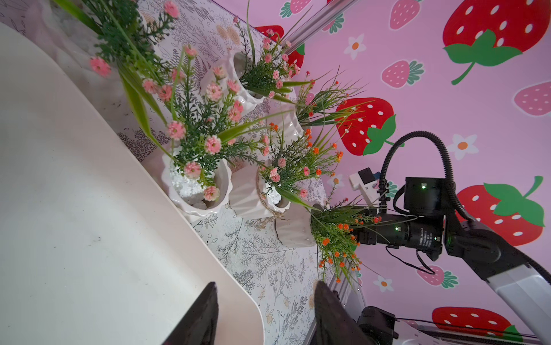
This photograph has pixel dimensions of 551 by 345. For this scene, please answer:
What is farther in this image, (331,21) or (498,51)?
(331,21)

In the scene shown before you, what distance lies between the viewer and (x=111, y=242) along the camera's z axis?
19.5cm

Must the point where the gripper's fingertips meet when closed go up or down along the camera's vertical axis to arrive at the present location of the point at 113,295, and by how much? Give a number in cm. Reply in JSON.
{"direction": "down", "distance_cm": 5.6}

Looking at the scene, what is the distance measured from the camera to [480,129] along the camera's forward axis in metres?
0.47

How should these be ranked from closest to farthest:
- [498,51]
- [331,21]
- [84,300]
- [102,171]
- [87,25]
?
[87,25] → [84,300] → [102,171] → [498,51] → [331,21]

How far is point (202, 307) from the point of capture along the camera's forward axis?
2.95 inches

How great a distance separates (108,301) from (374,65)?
73.8 centimetres

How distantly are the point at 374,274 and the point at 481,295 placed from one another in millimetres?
266

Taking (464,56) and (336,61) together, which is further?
(336,61)

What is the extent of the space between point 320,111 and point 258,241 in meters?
0.30

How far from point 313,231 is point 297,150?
170mm

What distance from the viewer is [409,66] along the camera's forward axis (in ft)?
1.73

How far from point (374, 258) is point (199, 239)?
691 mm

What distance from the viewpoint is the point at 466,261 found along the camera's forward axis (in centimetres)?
29.6

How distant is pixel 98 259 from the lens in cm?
18.5

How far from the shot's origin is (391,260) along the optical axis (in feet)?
2.13

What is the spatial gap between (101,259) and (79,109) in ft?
0.43

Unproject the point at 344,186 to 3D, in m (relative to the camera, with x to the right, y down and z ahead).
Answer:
(0.264, 0.024, 0.672)

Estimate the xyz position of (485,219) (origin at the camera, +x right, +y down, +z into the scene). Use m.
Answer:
(0.554, 0.096, 0.491)

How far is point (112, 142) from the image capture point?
0.16 metres

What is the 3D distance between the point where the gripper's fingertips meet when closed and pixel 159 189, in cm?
13.3

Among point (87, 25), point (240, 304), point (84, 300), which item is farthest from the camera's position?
point (240, 304)

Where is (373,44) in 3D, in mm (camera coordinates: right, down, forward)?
(306, -366, 562)

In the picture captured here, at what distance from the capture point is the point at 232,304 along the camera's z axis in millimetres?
237

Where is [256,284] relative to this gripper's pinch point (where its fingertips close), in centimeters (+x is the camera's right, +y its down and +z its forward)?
(-2.1, 12.2, 24.1)

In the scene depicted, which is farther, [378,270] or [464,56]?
[378,270]

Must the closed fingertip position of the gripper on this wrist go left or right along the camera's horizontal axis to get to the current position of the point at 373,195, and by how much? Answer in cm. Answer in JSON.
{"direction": "right", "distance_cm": 20.8}
